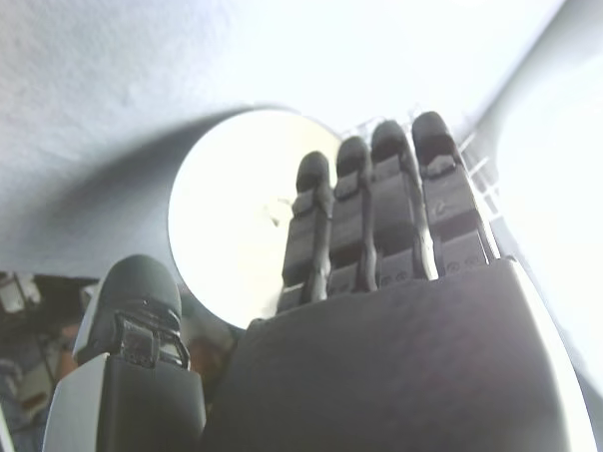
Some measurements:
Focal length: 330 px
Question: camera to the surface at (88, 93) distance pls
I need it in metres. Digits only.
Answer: 0.19

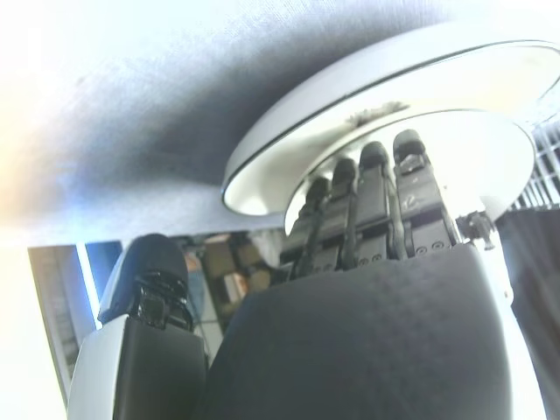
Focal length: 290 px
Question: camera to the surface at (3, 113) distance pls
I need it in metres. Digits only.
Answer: 0.08

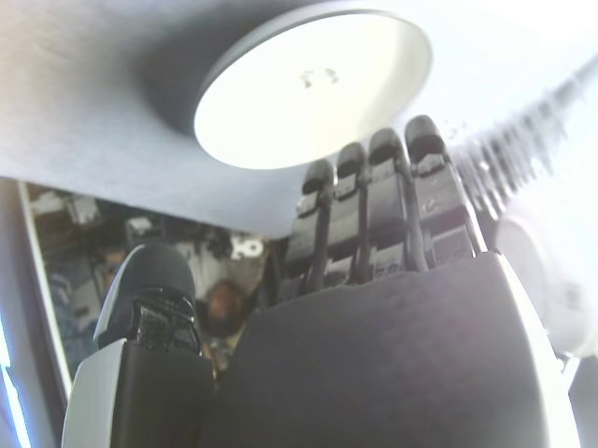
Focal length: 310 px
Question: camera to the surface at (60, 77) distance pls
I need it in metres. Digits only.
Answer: 0.17

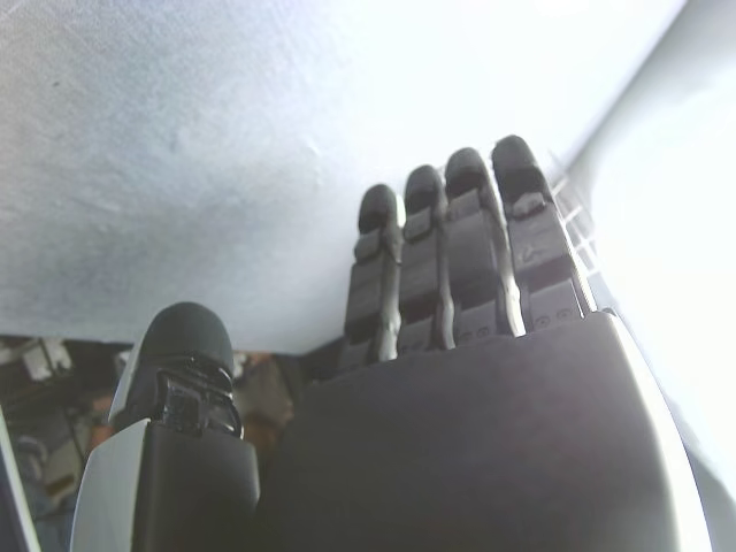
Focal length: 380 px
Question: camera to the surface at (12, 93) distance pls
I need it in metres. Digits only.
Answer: 0.14

